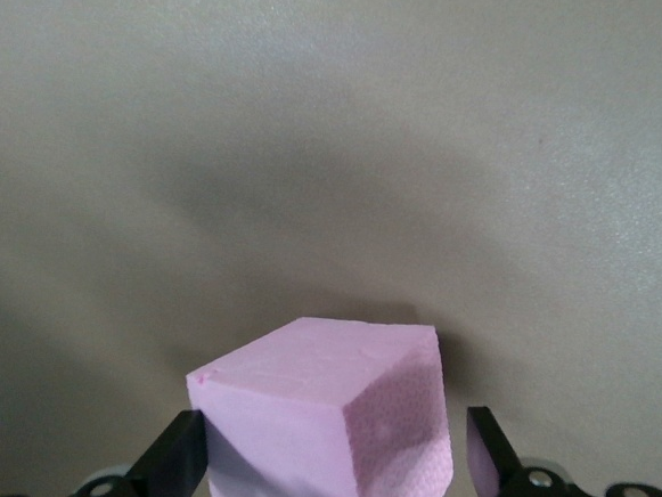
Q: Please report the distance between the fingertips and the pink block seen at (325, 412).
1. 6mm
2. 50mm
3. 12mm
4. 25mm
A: 2
